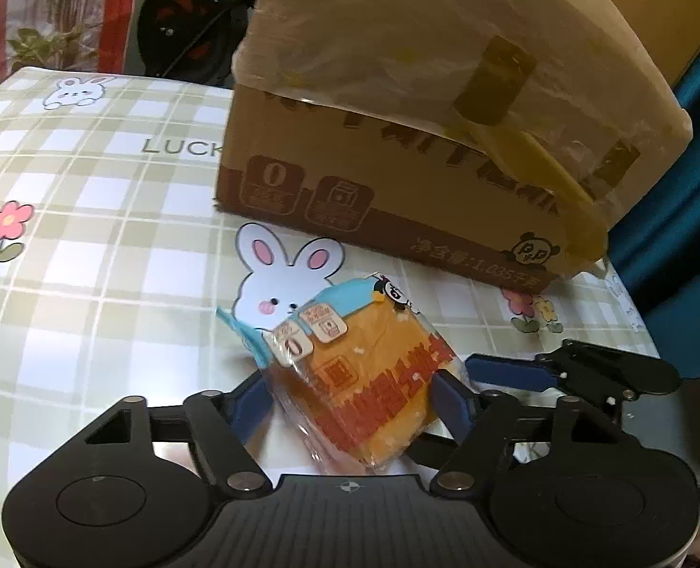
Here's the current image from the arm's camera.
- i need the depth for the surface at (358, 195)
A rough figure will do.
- 0.19 metres
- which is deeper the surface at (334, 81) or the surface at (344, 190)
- the surface at (344, 190)
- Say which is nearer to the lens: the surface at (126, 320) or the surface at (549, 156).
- the surface at (126, 320)
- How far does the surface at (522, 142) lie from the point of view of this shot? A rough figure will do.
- 0.15 metres
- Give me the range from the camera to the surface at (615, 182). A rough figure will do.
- 0.16 metres
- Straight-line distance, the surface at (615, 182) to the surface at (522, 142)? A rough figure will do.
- 0.08 metres
